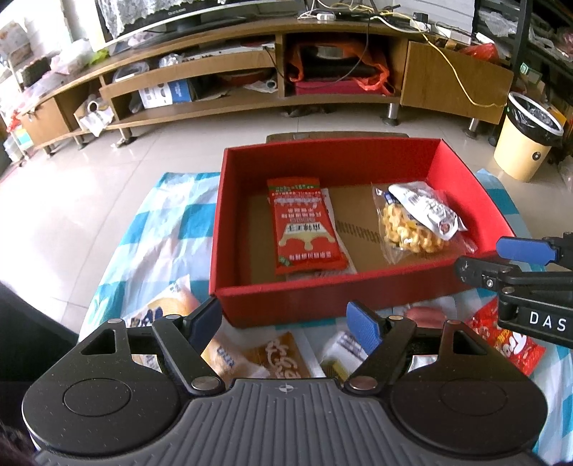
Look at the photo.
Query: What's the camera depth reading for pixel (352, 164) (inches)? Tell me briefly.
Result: Somewhere near 12.2 inches.
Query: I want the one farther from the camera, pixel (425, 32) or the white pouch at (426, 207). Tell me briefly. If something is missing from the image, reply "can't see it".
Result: Pixel (425, 32) is further.
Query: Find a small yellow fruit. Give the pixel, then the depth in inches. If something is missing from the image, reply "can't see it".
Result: can't see it
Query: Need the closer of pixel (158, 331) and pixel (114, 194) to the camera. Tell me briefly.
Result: Pixel (158, 331), by the look of it.
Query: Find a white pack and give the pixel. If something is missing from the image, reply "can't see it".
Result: (343, 351)
